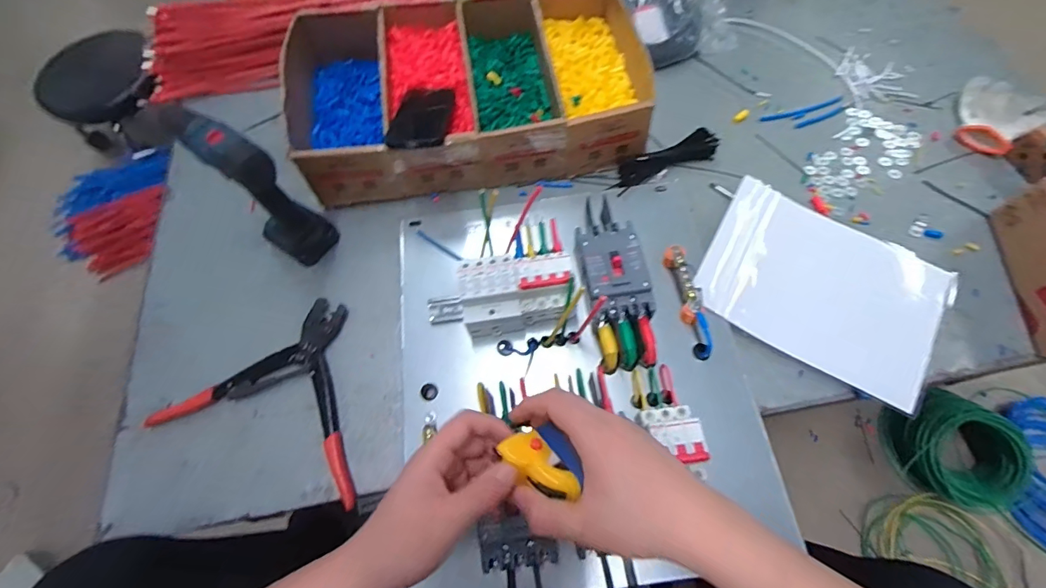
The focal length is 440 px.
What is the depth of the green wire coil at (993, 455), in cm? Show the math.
Edge pixels: (879, 414), (1028, 482)
Physical size across the view ≈ 32.0 cm
Size in the image = √((1028 − 879)² + (482 − 414)²) = 164 px
Depth = focal length × physical size ÷ size in the image = 440 × 32.0 ÷ 164 = 85.9 cm
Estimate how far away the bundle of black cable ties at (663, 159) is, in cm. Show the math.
Edge pixels: (618, 175), (719, 139)
Physical size across the view ≈ 16.7 cm
Size in the image = √((719 − 618)² + (175 − 139)²) = 107 px
Depth = focal length × physical size ÷ size in the image = 440 × 16.7 ÷ 107 = 68.7 cm
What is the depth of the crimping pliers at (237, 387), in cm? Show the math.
Edge pixels: (143, 423), (339, 422)
Physical size across the view ≈ 24.9 cm
Size in the image = √((339 − 143)² + (423 − 422)²) = 196 px
Depth = focal length × physical size ÷ size in the image = 440 × 24.9 ÷ 196 = 55.9 cm
